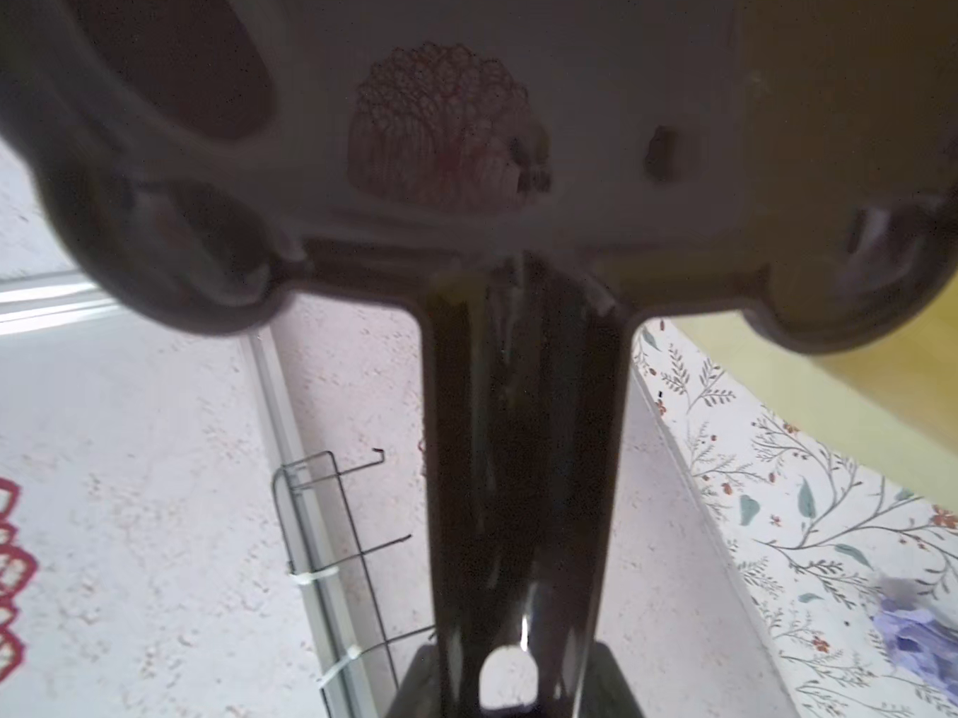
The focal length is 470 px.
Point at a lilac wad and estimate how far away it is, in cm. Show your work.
Position in the image: (922, 644)
Opposite edges: (916, 675), (946, 628)
Apparent size = √((946 − 916)² + (675 − 628)²) = 56 px
Physical size ≈ 3.5 cm
Depth = focal length × physical size / apparent size = 470 × 3.5 / 56 = 29.4 cm
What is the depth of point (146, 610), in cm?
37.4
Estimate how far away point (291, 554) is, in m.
0.396
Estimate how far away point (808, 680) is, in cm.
42.5
